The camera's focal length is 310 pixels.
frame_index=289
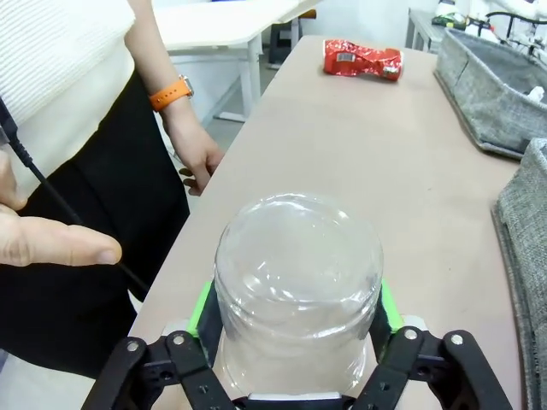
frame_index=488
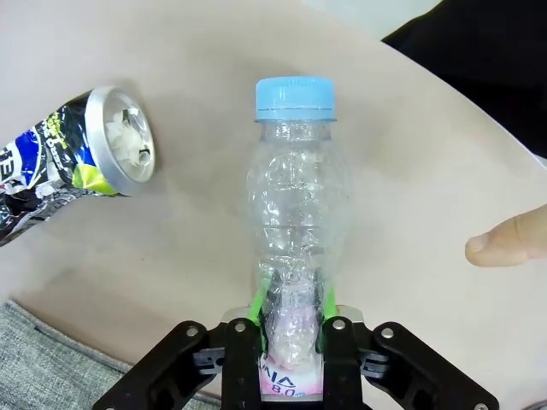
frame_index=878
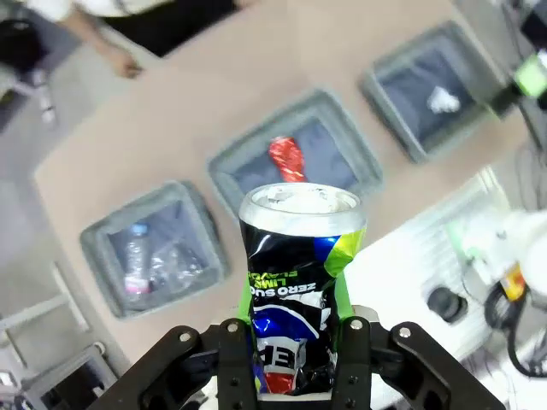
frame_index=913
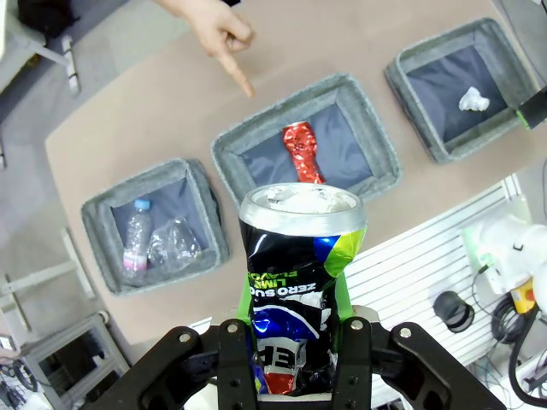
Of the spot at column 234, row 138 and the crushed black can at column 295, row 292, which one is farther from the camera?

the spot at column 234, row 138

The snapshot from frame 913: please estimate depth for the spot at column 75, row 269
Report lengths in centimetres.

165.2 centimeters

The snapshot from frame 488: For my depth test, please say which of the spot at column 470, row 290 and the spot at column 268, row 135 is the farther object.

the spot at column 470, row 290

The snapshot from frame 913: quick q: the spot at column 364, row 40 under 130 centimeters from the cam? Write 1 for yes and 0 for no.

1

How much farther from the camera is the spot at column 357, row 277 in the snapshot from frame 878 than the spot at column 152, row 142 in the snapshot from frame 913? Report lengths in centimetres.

15.5 centimeters

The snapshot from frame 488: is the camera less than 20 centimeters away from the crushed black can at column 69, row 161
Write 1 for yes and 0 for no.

1

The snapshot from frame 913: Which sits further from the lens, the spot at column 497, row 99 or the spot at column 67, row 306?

the spot at column 67, row 306

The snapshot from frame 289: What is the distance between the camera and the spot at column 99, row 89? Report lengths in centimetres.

22.5 centimeters

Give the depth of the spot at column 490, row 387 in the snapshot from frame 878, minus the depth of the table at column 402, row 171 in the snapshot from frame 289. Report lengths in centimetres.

37.1 centimeters

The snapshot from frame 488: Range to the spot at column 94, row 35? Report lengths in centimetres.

12.4 centimeters

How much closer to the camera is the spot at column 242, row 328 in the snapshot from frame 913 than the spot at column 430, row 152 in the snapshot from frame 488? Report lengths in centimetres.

5.6 centimeters

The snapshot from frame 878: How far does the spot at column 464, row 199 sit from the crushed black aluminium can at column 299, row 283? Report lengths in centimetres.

83.3 centimeters

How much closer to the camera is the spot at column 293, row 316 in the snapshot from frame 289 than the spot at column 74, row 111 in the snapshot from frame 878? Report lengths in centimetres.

145.6 centimeters

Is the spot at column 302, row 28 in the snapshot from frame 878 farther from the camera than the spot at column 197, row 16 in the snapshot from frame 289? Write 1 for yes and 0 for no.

0

